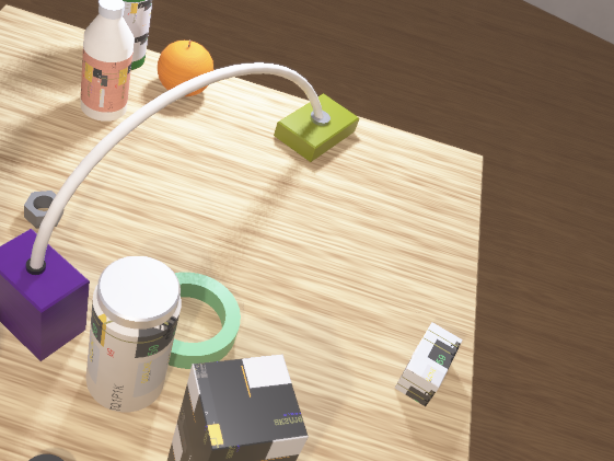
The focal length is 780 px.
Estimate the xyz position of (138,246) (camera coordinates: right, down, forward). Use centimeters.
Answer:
(-19.3, 1.9, 88.8)

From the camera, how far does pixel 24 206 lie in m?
0.86

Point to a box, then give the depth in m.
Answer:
(428, 365), 0.827 m

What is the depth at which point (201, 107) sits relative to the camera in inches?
42.62

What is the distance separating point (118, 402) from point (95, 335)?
8.7cm

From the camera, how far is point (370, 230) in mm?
1001

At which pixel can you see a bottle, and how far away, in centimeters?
(106, 62), 94.8 centimeters

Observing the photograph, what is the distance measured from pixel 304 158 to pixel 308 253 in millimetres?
169

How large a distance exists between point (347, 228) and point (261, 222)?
0.367 feet

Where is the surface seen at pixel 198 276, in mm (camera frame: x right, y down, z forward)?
(-118, 50, 850)

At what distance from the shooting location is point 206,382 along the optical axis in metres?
0.55

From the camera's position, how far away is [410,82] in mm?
2860

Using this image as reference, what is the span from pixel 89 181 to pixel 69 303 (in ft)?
0.80

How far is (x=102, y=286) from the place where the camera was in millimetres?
652

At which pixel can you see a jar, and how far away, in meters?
(131,333), 0.650 meters

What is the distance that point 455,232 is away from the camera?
3.405 ft

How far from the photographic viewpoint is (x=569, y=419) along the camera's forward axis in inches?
79.10
